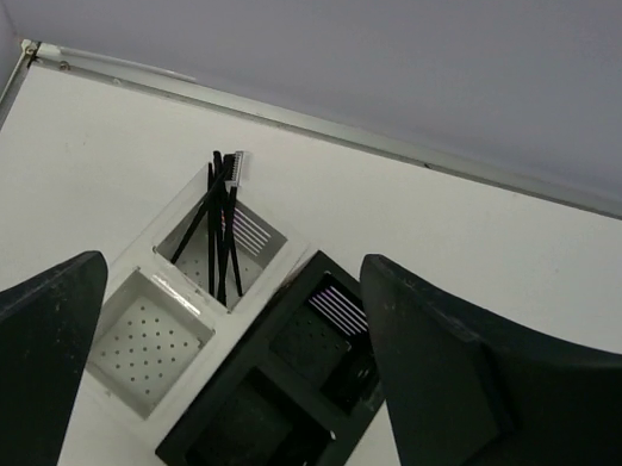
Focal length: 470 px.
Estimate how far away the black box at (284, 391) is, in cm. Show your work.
True span ≈ 10.8 cm
Edge pixels: (233, 352), (356, 446)
Span in the image = √((356 - 233)² + (446 - 352)²) = 155 px
Distance from the camera = focal length × true span / span in the image = 470 × 10.8 / 155 = 32.7 cm
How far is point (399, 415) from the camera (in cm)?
11.1
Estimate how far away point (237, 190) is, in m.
0.370
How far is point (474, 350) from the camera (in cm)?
7.5
